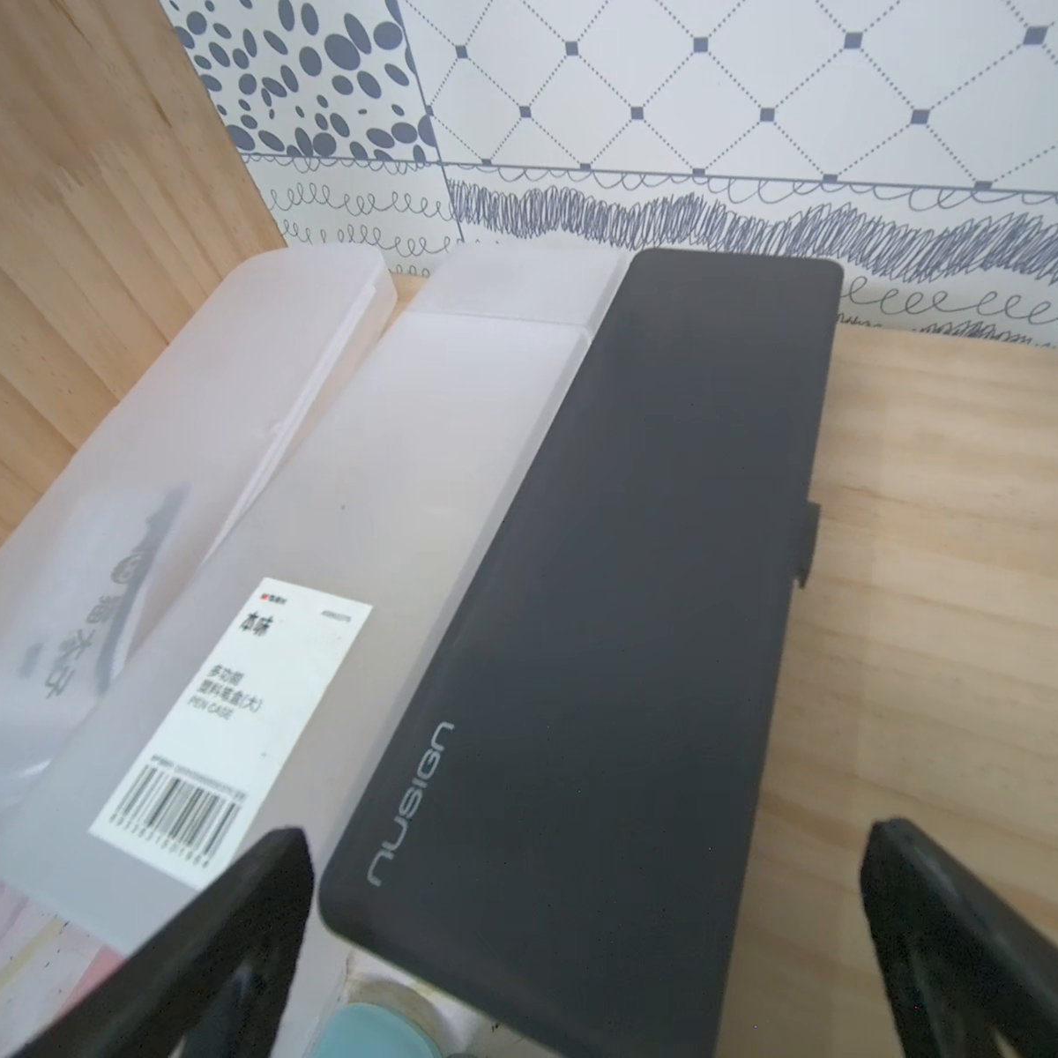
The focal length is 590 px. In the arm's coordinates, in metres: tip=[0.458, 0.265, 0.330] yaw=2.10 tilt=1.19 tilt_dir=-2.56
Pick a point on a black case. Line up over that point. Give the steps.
Black case: at (611, 598)
Where the gripper would land: (586, 860)
Gap right in the picture ≈ 0.005 m
Gap up in the picture ≈ 0.046 m
Picture right, in the arm's axes = (cos(yaw), sin(yaw)) = (cos(2.10), sin(2.10)) = (-0.505, 0.863)
Picture up, in the arm's axes = (-sin(yaw), cos(yaw)) = (-0.863, -0.505)
Move = gap right · picture right + gap up · picture up = 0.005 · (-0.505, 0.863) + 0.046 · (-0.863, -0.505) = (-0.042, -0.019) m
Goal = tip + move = (0.458, 0.265) + (-0.042, -0.019) = (0.416, 0.246) m
Length of the move = √((-0.042)² + (-0.019)²) = 0.046 m
Lined up already (within 0.02 m)? 0.046 ≥ 0.02, so no
